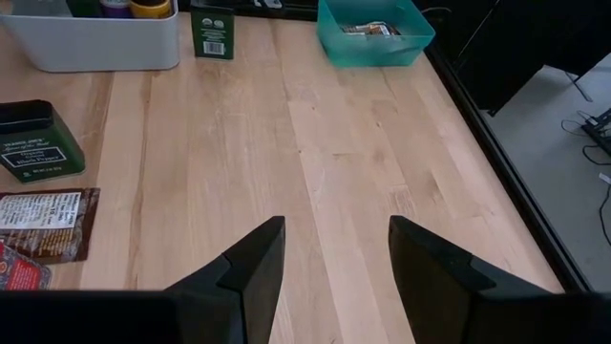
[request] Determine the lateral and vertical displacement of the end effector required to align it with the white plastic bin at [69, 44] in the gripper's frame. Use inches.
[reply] 11.8 inches to the left and 2.8 inches up
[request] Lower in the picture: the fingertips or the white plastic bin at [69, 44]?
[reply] the fingertips
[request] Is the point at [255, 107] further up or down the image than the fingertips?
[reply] up
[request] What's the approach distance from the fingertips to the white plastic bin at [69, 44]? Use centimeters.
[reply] 30.4 centimeters
